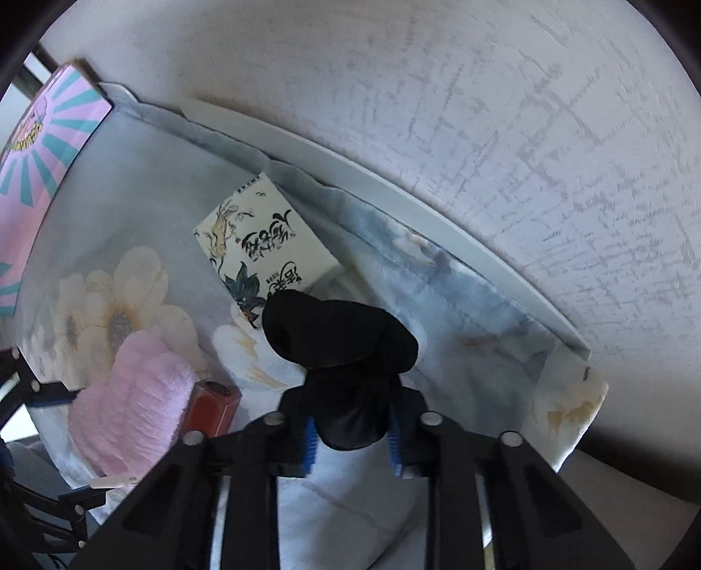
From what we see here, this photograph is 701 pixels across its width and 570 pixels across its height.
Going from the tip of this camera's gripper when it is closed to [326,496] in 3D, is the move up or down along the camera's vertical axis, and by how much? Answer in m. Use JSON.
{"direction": "down", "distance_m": 0.073}

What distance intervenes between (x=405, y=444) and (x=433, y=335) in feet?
0.224

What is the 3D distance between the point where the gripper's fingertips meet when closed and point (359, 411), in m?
0.046

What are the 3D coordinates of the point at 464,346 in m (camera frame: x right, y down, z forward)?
(0.060, 0.028, 0.126)

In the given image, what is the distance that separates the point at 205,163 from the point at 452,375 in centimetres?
19.3

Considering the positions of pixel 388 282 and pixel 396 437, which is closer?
pixel 396 437

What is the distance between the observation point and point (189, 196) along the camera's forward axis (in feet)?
0.460

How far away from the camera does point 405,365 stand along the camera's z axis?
0.097 metres

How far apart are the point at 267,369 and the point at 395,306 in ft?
0.230

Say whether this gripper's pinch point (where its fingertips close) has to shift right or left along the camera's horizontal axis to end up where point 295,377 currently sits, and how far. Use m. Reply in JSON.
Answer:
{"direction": "left", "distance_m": 0.026}

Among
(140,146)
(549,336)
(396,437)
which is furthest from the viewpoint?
(140,146)

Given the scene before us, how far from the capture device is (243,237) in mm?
117

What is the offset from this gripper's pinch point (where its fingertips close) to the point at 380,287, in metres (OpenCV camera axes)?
(0.015, -0.038, 0.002)

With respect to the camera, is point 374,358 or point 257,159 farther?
point 257,159

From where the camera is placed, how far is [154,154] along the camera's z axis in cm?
14.8

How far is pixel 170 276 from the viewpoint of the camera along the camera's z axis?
132mm

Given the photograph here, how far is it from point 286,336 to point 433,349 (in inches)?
2.82

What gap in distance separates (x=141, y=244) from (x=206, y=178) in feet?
0.201

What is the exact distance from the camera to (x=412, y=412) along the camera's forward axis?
8.3cm

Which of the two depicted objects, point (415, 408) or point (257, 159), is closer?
point (415, 408)

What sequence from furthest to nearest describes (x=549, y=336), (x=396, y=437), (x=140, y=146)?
(x=140, y=146) > (x=549, y=336) > (x=396, y=437)

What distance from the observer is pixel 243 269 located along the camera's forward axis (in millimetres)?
114

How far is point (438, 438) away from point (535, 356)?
86 mm

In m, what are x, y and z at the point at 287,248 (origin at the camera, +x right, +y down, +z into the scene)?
(-0.026, -0.019, 0.115)

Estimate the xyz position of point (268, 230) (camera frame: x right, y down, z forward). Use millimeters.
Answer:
(-36, -27, 117)

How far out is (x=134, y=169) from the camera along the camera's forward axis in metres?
0.146

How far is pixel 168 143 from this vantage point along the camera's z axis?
149 mm
